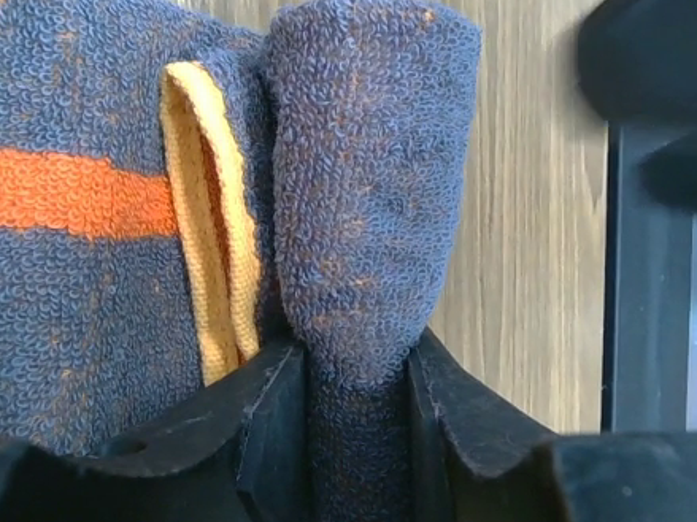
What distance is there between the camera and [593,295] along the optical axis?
0.952 ft

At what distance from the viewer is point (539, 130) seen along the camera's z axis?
243 millimetres

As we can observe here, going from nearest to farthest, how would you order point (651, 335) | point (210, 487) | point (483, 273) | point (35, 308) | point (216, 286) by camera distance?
1. point (210, 487)
2. point (35, 308)
3. point (216, 286)
4. point (483, 273)
5. point (651, 335)

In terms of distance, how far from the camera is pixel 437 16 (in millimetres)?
107

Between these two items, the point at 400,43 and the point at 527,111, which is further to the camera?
the point at 527,111

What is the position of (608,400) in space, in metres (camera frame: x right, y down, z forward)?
(0.133, 0.071, 0.310)

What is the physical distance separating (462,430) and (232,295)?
0.059 metres

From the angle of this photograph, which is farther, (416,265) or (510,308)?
(510,308)

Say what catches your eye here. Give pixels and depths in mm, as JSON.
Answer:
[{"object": "short fat tube", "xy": [367, 143], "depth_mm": 109}]

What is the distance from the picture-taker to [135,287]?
0.118 m

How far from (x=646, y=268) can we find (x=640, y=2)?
1.000ft

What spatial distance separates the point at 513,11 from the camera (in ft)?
0.739

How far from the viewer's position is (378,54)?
10.6 centimetres

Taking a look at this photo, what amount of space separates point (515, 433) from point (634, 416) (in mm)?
297

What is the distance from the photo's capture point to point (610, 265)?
305 millimetres

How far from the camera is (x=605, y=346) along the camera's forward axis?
30.7 centimetres

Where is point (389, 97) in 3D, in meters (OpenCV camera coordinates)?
(0.007, -0.028, 0.108)

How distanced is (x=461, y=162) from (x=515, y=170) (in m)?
0.116
